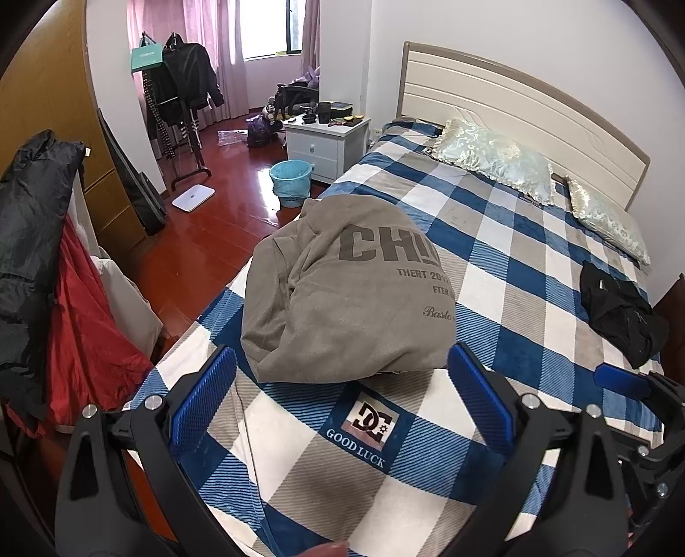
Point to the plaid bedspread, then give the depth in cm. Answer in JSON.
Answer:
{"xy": [505, 266], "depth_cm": 74.5}

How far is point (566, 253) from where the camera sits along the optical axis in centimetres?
79.9

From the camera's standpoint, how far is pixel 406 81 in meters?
1.264

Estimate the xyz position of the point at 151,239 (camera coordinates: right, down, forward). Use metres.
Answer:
(-1.305, -0.269, 1.476)

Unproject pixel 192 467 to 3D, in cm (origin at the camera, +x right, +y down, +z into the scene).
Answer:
(-27.6, 35.1, 34.1)

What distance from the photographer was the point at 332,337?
314 mm

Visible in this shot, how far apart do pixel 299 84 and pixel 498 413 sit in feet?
8.483

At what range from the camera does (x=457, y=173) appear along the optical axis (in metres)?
1.106

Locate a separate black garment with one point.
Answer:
(621,313)

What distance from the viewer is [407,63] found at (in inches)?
46.08

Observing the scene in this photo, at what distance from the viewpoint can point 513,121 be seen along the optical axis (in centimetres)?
109.1

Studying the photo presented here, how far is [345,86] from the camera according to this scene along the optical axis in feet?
4.924

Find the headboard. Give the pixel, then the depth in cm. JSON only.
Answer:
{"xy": [514, 99], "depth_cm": 99.2}

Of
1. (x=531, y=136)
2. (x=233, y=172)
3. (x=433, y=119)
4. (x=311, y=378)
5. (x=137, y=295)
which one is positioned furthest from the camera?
(x=233, y=172)

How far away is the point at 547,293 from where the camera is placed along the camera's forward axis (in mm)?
675

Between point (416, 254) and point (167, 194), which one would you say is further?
point (167, 194)

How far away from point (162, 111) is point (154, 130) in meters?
0.169

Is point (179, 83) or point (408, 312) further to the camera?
point (179, 83)

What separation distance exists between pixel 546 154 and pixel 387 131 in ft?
3.279

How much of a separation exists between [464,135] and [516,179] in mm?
381
